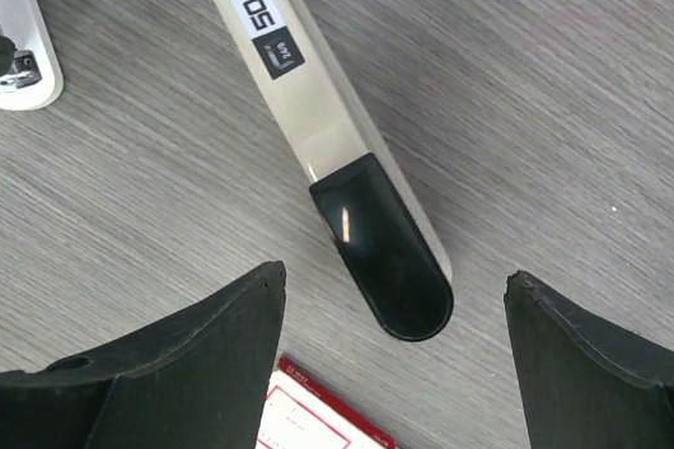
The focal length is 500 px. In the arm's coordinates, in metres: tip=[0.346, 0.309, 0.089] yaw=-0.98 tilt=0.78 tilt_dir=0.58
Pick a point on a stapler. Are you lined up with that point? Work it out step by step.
Stapler: pixel (391, 248)
Where the gripper would land, going straight down: (393, 269)
Offset right in the picture ≈ -0.001 m
Offset up in the picture ≈ 0.007 m
Picture right, in the arm's axes = (cos(yaw), sin(yaw)) = (cos(-0.98), sin(-0.98)) = (0.557, -0.830)
Picture up, in the arm's axes = (-sin(yaw), cos(yaw)) = (0.830, 0.557)
Move = offset right * picture right + offset up * picture up = -0.001 * (0.557, -0.830) + 0.007 * (0.830, 0.557) = (0.005, 0.005) m
Target = tip + move = (0.346, 0.309) + (0.005, 0.005) = (0.351, 0.314) m
Length of the move = sqrt(0.005^2 + 0.005^2) = 0.007 m
Lined up (within 0.02 m)? 0.007 < 0.02, so yes
